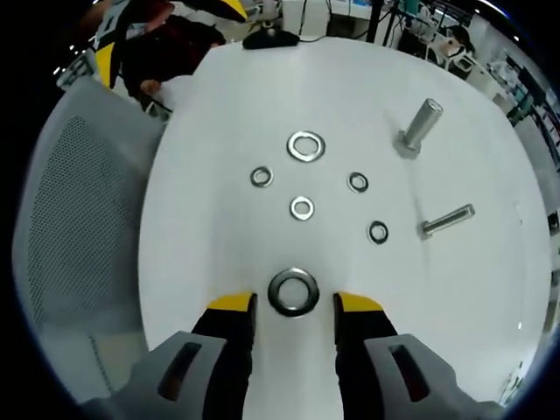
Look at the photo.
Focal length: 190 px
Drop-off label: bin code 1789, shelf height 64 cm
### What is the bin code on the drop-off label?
1789

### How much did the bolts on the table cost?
Can't tell from the photo

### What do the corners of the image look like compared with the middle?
Dark, almost black

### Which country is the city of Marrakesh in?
Marrakesh is in Morocco.

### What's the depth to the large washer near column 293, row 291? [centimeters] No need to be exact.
12

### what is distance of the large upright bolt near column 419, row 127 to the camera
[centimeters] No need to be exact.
12

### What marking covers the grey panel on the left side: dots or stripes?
Dots

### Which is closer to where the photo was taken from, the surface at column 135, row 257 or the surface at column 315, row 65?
surface at column 135, row 257

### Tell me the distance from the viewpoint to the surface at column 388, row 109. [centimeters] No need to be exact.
18

